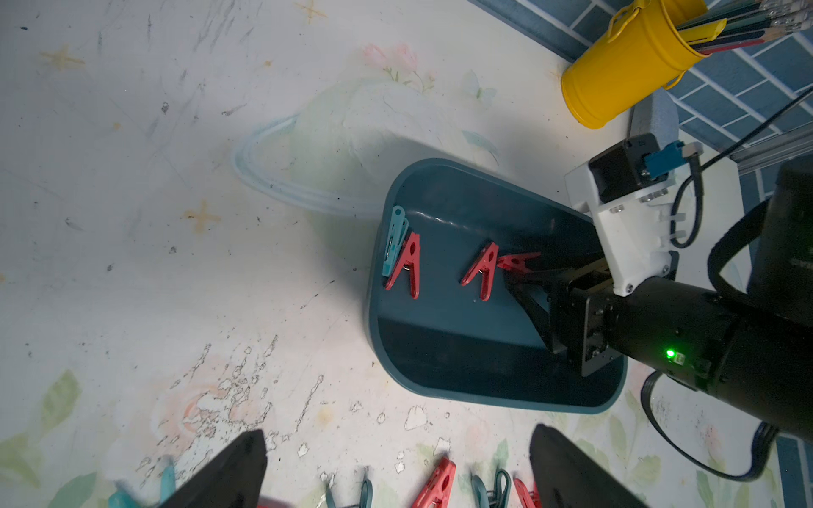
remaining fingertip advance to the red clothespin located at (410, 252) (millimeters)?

Approx. 175 mm

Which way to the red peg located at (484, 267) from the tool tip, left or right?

Right

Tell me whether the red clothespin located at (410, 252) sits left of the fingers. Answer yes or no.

No

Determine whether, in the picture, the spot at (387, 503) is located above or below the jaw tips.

Below

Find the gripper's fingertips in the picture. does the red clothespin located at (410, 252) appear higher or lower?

Higher

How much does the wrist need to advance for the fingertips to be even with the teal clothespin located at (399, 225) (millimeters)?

Approx. 172 mm

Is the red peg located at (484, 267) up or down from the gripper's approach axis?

Down

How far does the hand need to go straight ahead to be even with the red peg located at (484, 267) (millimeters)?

Approx. 191 mm

